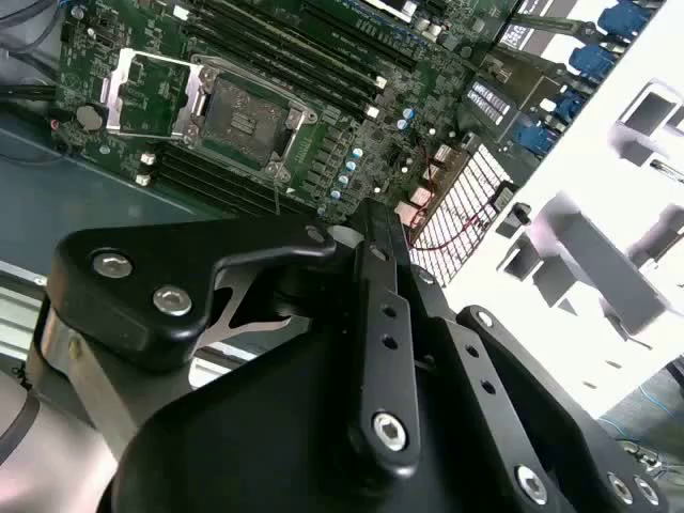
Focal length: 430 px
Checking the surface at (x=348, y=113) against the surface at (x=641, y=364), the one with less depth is the surface at (x=348, y=113).
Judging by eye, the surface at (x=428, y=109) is 0.33 m from the camera.
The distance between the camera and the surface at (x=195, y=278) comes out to 0.08 m.
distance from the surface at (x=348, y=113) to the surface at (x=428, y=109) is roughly 0.06 m
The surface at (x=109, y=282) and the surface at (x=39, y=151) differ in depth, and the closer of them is the surface at (x=109, y=282).
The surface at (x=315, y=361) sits 0.08 m from the camera.
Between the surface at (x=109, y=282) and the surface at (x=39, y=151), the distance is 0.35 m.
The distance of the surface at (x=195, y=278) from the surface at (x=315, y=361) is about 0.03 m.
